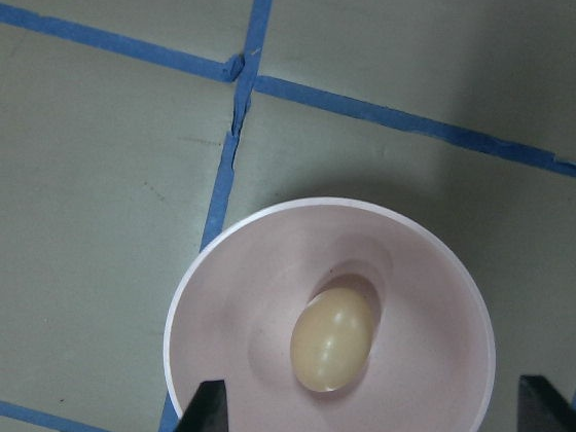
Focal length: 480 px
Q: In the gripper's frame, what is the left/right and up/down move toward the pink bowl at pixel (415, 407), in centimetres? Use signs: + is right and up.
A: [3.1, -5.2]
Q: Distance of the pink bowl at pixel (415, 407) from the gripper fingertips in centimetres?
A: 10.5
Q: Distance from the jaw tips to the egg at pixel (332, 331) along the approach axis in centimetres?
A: 8.5
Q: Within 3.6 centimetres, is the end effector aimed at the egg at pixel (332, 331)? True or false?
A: True
